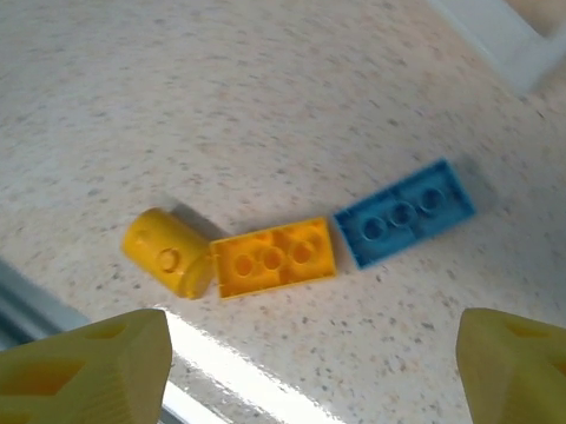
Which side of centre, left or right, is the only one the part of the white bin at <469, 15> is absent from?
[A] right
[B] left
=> B
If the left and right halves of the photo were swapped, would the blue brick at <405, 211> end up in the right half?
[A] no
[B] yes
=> A
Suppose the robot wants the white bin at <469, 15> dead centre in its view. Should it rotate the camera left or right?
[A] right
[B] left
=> A
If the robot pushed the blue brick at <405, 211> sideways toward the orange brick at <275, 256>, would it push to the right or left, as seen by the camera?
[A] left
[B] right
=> A
